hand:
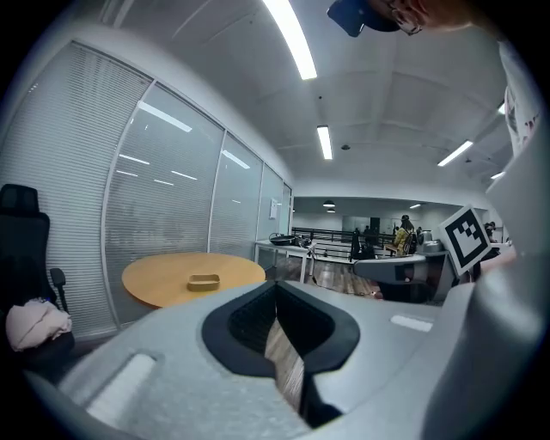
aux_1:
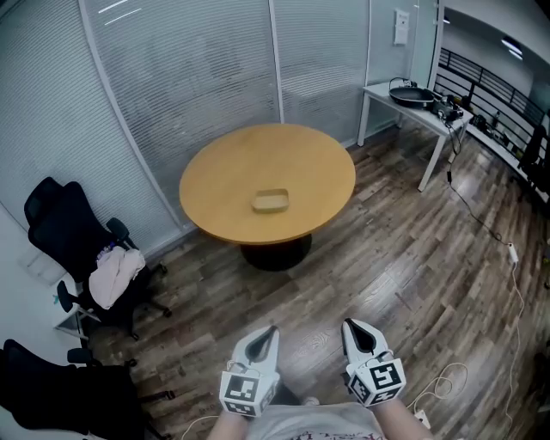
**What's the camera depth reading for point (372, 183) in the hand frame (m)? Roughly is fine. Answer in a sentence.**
The depth of point (372, 183) in the hand frame is 3.7 m.

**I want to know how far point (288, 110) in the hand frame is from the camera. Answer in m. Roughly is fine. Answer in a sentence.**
The depth of point (288, 110) in the hand frame is 2.4 m.

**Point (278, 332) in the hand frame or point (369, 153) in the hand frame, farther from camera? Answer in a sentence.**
Comparing how far point (278, 332) in the hand frame and point (369, 153) in the hand frame are from the camera, the farther is point (369, 153) in the hand frame.

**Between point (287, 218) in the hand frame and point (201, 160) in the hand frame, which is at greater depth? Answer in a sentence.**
Comparing point (287, 218) in the hand frame with point (201, 160) in the hand frame, the object at greater depth is point (287, 218) in the hand frame.

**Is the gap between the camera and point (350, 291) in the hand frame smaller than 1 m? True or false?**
False

